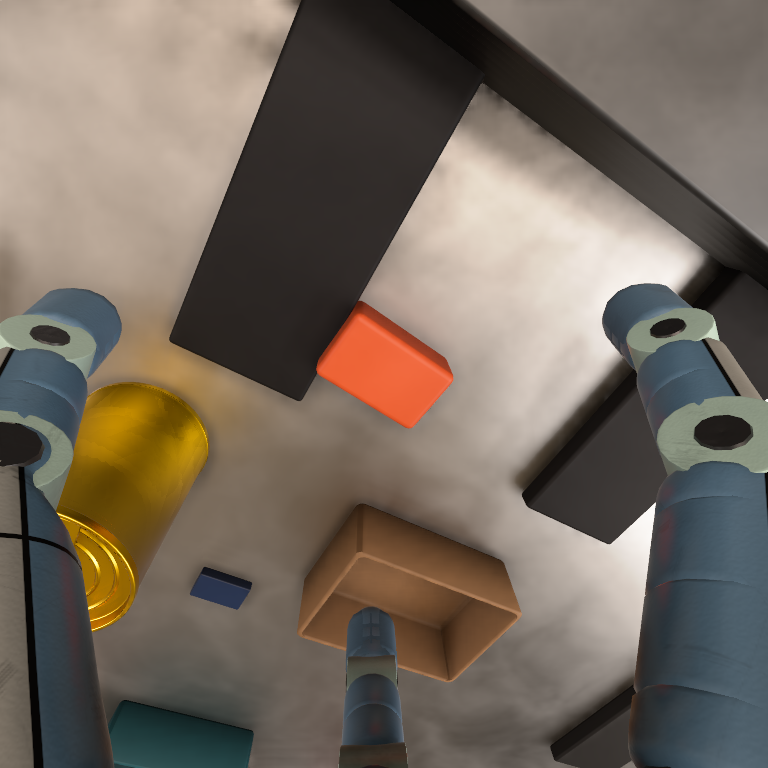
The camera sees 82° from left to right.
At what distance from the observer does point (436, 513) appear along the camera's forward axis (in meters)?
0.243

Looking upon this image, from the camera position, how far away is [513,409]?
0.704 ft

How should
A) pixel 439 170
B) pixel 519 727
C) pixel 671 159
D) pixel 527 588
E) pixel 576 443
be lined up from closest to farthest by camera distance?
pixel 671 159, pixel 439 170, pixel 576 443, pixel 527 588, pixel 519 727

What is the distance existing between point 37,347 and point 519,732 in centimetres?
42.8

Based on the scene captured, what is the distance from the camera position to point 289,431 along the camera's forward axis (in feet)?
0.705

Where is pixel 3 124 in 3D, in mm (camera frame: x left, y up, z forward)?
(133, 90, 153)

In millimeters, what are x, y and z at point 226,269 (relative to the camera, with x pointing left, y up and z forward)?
(60, 43, 167)

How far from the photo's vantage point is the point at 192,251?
0.574ft

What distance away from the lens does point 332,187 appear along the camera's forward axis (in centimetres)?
15.6

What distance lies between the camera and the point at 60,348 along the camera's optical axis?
0.088m

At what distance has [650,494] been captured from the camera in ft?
0.745

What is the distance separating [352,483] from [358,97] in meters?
0.170

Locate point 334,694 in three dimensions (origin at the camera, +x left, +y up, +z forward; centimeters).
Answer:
(3.6, -22.4, 31.7)

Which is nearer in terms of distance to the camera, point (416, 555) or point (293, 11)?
point (293, 11)

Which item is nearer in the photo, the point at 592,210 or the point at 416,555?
the point at 592,210

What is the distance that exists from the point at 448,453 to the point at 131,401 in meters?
0.148

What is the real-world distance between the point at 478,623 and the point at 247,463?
0.162 meters

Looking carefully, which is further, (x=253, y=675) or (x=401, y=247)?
(x=253, y=675)

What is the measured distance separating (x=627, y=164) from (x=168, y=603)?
1.042ft

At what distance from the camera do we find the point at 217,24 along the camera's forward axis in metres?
0.143

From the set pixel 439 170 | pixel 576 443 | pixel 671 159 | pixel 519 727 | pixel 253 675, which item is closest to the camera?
pixel 671 159

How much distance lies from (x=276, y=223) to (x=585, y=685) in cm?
37.7

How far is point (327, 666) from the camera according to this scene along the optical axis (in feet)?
0.990
